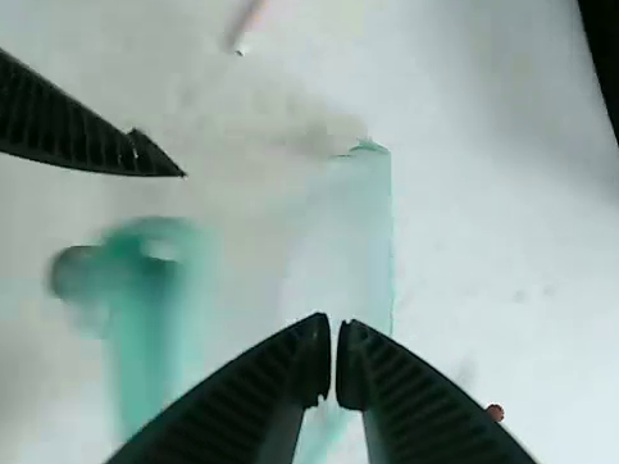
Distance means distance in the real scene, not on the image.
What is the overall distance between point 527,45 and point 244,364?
38.4 cm

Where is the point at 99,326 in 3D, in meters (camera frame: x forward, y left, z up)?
(0.293, 0.102, -0.046)

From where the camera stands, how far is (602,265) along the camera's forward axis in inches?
17.34

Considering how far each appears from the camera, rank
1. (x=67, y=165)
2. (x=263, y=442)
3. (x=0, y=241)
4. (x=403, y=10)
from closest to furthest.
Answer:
(x=263, y=442)
(x=67, y=165)
(x=0, y=241)
(x=403, y=10)

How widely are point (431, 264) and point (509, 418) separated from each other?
12.8cm

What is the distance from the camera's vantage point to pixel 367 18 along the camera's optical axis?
1.181ft

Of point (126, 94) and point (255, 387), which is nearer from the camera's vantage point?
point (255, 387)

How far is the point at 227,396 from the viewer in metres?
0.104

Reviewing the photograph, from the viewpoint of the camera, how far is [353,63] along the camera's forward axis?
0.354 m

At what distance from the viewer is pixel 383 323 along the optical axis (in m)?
0.357

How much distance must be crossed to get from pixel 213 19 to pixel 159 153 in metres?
0.164

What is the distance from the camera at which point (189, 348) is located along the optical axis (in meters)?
0.309

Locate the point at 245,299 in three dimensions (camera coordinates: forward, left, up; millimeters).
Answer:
(321, 35, -37)

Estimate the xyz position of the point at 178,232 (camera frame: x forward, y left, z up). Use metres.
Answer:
(0.308, 0.068, 0.000)

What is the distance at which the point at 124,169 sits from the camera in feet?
0.562

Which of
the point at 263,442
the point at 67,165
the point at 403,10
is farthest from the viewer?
the point at 403,10

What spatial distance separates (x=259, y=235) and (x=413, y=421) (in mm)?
236

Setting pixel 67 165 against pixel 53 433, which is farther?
pixel 53 433

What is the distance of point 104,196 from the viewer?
294 millimetres

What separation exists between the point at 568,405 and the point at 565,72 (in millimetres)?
254

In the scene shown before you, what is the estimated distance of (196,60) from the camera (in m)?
0.313

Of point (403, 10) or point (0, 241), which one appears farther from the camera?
point (403, 10)

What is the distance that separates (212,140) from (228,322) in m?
0.098
